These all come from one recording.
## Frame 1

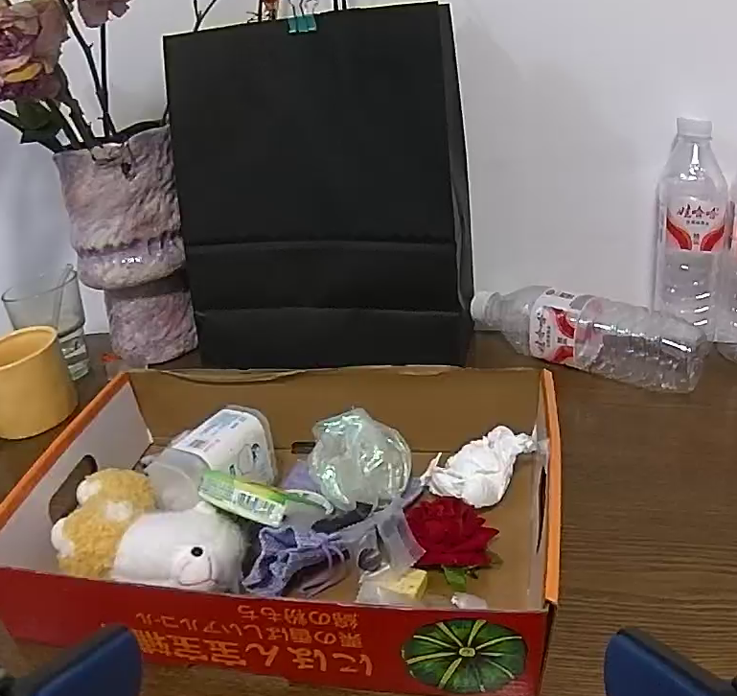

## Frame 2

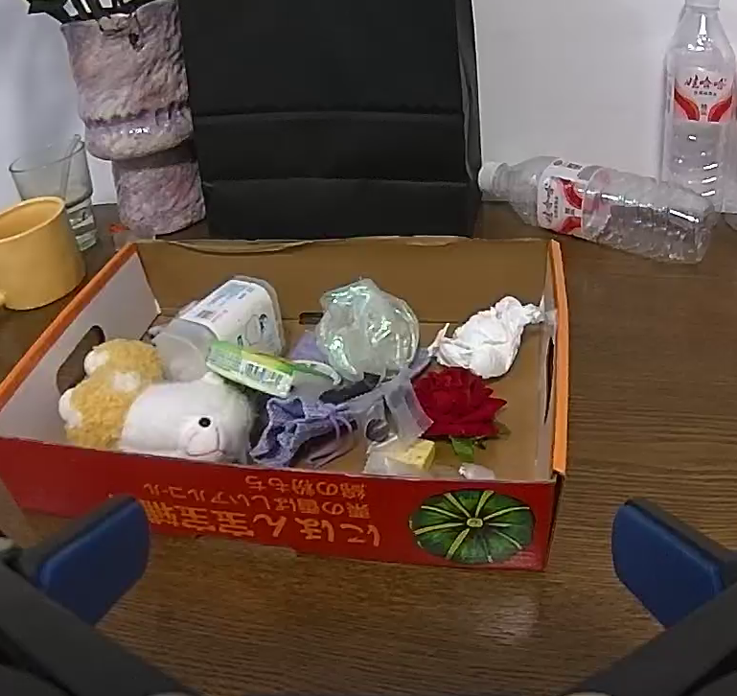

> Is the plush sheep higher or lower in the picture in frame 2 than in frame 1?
Higher.
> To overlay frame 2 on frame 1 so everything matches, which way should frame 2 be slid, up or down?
Down.
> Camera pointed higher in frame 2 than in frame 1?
No.
